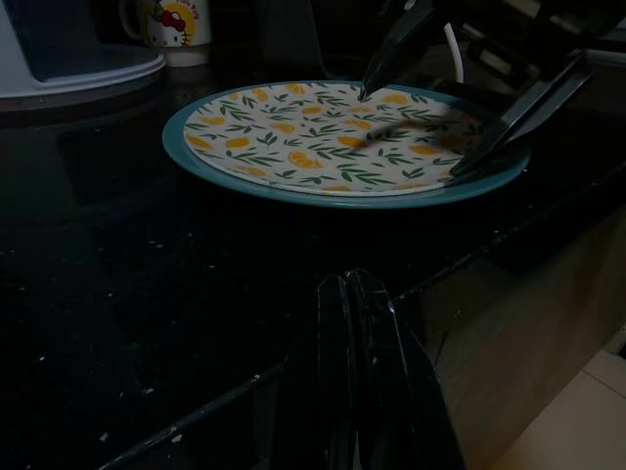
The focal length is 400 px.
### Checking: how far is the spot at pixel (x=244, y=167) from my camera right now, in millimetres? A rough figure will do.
206

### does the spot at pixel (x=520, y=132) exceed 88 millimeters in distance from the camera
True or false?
true

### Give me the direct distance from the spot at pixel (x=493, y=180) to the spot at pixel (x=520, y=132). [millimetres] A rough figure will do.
29

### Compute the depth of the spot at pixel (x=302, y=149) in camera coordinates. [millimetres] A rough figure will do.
237

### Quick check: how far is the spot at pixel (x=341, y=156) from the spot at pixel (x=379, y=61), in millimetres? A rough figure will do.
59

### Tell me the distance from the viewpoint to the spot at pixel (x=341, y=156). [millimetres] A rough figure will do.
232

